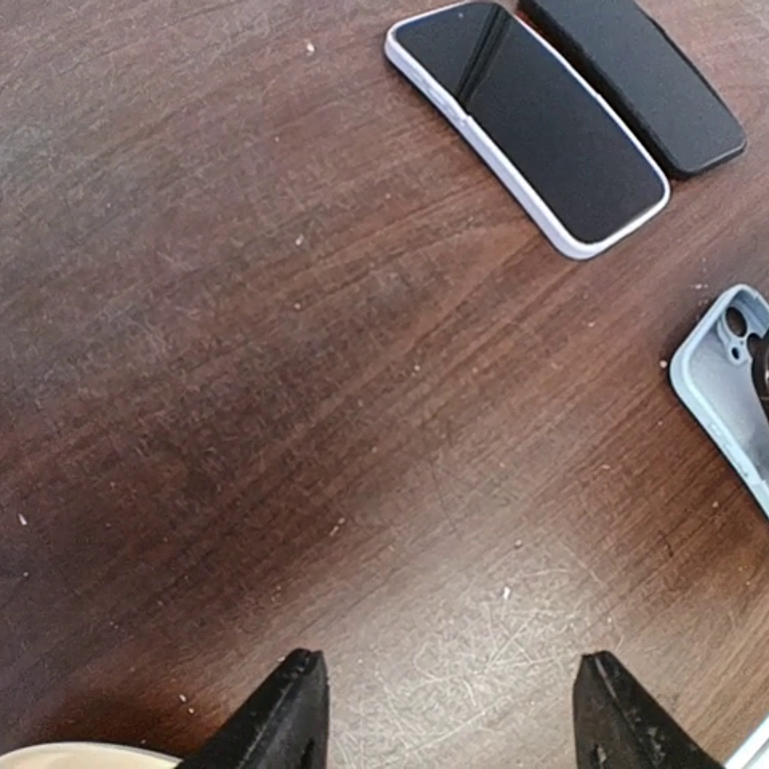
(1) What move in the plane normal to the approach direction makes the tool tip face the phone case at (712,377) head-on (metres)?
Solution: 0.122 m to the right, 0.001 m up
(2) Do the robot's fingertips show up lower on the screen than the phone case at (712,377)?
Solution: yes
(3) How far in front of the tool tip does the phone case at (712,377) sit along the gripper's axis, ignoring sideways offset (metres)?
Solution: about 0.155 m
